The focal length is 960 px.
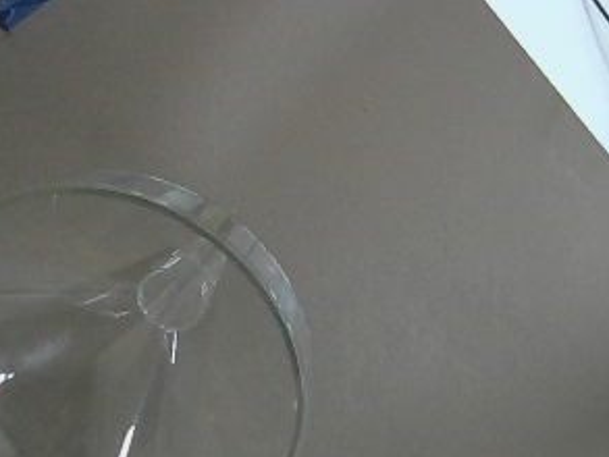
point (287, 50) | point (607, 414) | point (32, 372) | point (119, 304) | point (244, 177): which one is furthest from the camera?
point (607, 414)

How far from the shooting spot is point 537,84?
1.627 feet

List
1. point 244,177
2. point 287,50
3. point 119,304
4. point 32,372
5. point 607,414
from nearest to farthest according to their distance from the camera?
1. point 32,372
2. point 119,304
3. point 244,177
4. point 287,50
5. point 607,414

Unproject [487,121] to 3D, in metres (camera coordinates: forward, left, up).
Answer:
(0.466, -0.088, 0.051)

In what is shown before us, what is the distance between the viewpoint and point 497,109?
47.4cm

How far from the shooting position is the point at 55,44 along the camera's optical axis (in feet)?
1.144

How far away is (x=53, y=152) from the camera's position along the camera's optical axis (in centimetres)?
33.5

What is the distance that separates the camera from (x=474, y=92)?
0.467 m

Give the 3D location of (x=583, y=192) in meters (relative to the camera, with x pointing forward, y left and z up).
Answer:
(0.490, -0.142, 0.018)

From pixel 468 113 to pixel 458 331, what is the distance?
0.110 meters

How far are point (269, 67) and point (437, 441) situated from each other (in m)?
0.169

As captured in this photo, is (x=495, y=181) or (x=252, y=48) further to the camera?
(x=495, y=181)

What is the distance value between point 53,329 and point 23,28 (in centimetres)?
10.9

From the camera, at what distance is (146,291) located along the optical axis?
13.33 inches

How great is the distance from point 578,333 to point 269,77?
7.59 inches

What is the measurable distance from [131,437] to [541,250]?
0.230 m

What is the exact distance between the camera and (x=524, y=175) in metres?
0.470

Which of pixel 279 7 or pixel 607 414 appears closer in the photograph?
pixel 279 7

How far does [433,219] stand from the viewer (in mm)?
428

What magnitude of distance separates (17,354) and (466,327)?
0.648ft

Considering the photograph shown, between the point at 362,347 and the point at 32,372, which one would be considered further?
the point at 362,347

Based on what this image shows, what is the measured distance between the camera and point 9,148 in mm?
327

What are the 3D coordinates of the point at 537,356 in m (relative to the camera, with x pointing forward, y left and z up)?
(0.438, -0.106, -0.058)
